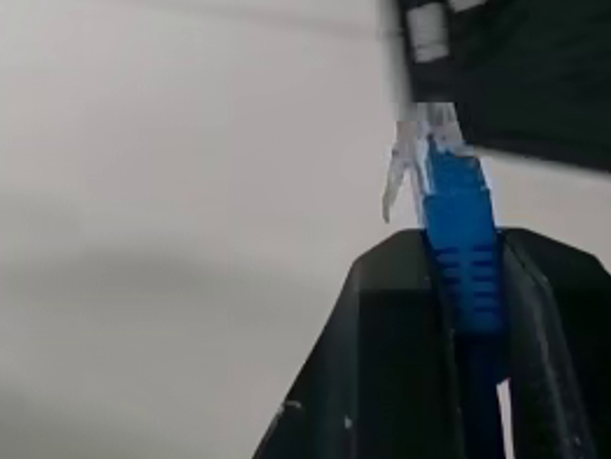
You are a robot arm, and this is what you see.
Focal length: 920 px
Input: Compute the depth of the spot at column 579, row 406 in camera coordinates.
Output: 0.065 m.
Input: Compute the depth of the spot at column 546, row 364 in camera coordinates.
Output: 0.071 m.
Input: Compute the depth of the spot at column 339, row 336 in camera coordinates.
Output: 0.077 m.
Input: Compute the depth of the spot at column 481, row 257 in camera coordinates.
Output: 0.090 m.
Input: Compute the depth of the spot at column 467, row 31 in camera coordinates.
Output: 0.262 m.
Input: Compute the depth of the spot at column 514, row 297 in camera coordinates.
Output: 0.082 m.
